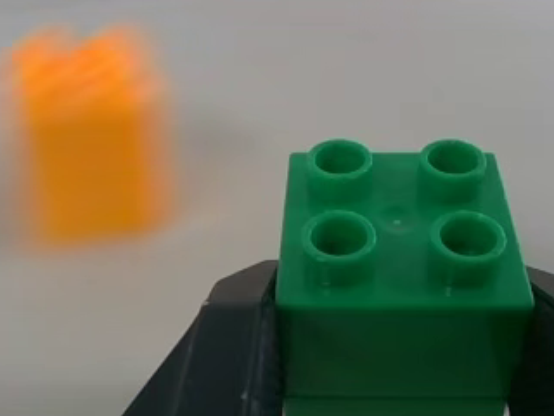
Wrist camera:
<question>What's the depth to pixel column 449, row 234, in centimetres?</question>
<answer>Roughly 9 centimetres.</answer>
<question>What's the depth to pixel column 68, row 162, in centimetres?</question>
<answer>Roughly 18 centimetres.</answer>
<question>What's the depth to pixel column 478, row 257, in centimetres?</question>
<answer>Roughly 8 centimetres.</answer>
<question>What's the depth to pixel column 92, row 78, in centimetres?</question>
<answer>Roughly 18 centimetres.</answer>
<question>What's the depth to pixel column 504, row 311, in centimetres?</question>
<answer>Roughly 8 centimetres.</answer>
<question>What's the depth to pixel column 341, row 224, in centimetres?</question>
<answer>Roughly 9 centimetres.</answer>
